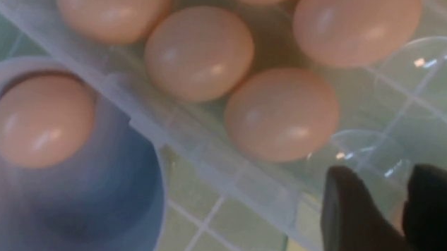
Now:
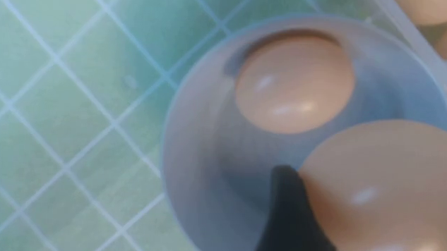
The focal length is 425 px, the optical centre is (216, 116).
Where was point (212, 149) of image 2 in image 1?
[16, 189]
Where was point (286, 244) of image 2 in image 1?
on the gripper
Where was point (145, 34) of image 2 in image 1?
out of view
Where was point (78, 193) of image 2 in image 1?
out of view
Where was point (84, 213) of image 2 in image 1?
out of view
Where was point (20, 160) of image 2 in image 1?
out of view
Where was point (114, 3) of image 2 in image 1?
out of view
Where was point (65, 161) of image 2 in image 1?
out of view
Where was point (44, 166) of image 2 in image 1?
out of view
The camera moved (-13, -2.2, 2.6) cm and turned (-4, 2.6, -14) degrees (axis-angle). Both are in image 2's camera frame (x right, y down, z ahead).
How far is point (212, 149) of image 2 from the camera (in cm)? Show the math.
Same point in image 1: (16, 189)
Lens distortion: small
Without the rotation = (16, 189) rotated by (4, -2.6, 14) degrees = (-15, 107)
Shift in x = -15 - 212 = -227 px
Pixels from centre = -15 - 216 = -231 px
Depth = (focal length * move right - pixels from centre * move ahead) / shift = (425 * (-13) - (-231) * 2.6) / (-227) = (-5525 - (-600.6)) / (-227) = -4924.4 / (-227) = 21.7 cm
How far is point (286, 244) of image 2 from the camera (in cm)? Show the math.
Same point in image 1: it moves with the camera, so can't triangulate
Depth ≈ 7.7 cm
